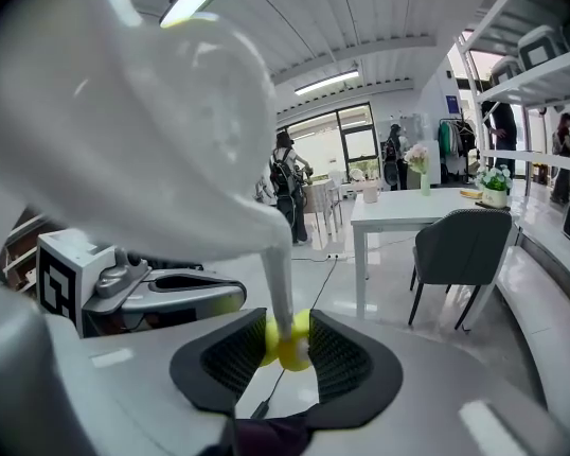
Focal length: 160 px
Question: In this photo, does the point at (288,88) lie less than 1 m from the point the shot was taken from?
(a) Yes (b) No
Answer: b

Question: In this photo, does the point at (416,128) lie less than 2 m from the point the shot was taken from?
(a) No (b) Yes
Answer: a

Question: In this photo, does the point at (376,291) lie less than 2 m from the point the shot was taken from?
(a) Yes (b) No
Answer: a

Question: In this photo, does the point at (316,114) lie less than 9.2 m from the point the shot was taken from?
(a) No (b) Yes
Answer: b

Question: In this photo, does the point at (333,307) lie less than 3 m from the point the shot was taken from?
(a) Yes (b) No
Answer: a

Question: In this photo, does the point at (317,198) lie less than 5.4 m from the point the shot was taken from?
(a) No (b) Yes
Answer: b

